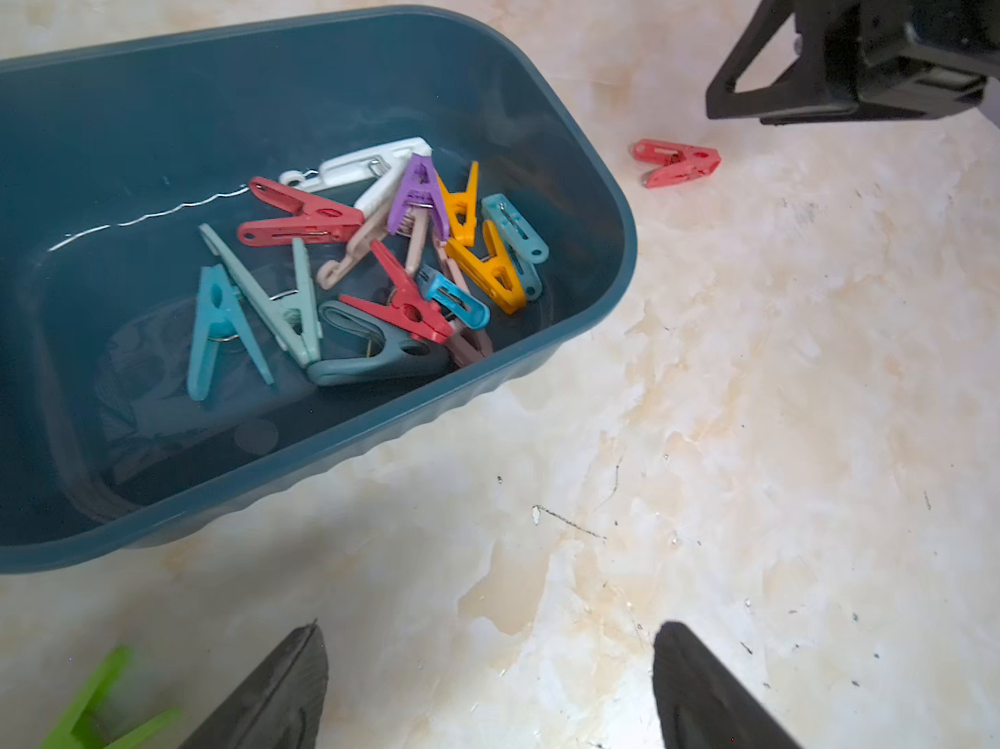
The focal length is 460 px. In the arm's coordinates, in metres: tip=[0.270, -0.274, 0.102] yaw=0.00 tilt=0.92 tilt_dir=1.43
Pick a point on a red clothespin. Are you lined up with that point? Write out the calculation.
Red clothespin: pixel (677, 161)
Spot straight below the gripper: (438, 643)
Offset right in the picture ≈ 0.143 m
Offset up in the picture ≈ 0.256 m
Picture right, in the arm's axes = (cos(yaw), sin(yaw)) = (cos(0.00), sin(0.00)) = (1.000, 0.000)
Picture up, in the arm's axes = (-sin(yaw), cos(yaw)) = (0.000, 1.000)
Move = offset right * picture right + offset up * picture up = 0.143 * (1.000, 0.000) + 0.256 * (0.000, 1.000) = (0.143, 0.256) m
New position = tip + move = (0.270, -0.274) + (0.143, 0.256) = (0.413, -0.018) m
Distance to move = sqrt(0.143^2 + 0.256^2) = 0.293 m
Lined up (within 0.02 m)? 0.293 >= 0.02, so no
